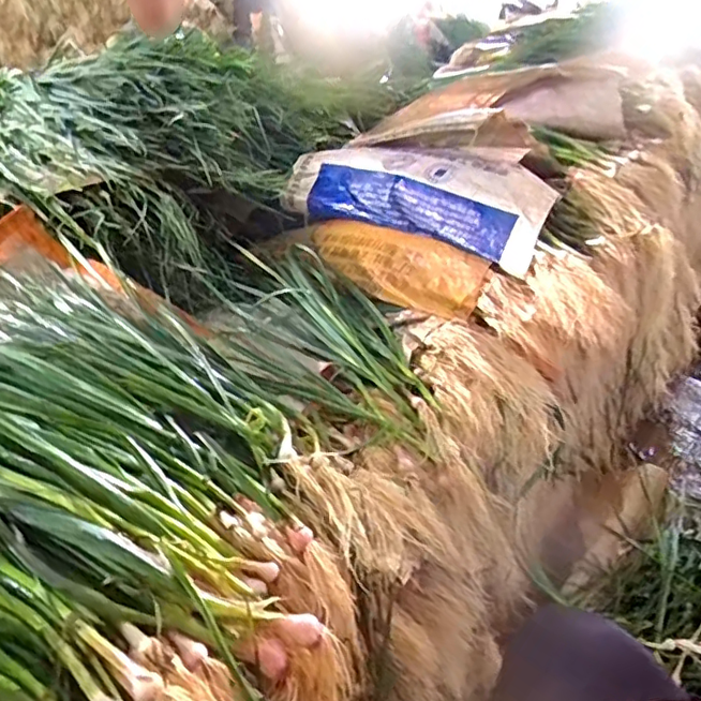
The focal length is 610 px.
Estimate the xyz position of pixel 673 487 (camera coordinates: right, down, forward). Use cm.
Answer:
(69.2, 29.3, 130.4)

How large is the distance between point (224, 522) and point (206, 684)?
14.6cm

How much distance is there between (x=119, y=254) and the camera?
3.443 feet

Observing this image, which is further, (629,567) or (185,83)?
(185,83)

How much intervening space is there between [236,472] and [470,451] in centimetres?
32.4

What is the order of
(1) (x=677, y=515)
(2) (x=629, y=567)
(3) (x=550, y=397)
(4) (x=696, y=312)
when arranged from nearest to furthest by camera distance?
1. (3) (x=550, y=397)
2. (2) (x=629, y=567)
3. (1) (x=677, y=515)
4. (4) (x=696, y=312)

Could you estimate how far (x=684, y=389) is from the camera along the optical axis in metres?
1.71

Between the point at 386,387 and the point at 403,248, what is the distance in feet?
1.10

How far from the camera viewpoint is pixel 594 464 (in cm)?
120.8

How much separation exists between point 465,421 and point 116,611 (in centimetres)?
49.5

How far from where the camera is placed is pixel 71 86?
3.735 ft

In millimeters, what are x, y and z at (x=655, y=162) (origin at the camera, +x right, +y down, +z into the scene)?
(590, -364, 1179)

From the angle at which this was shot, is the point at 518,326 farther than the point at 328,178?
No

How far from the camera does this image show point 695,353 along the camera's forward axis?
176.7cm

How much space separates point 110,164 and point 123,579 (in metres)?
0.83

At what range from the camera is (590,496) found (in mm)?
1112

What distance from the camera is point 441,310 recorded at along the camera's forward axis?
3.248ft

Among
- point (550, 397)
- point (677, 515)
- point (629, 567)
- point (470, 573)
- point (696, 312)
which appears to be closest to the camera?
point (470, 573)

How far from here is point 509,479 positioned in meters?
0.81

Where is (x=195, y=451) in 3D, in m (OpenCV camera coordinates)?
(-0.154, 0.101, 0.607)

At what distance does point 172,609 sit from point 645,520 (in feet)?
3.13

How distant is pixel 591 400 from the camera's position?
111.2cm
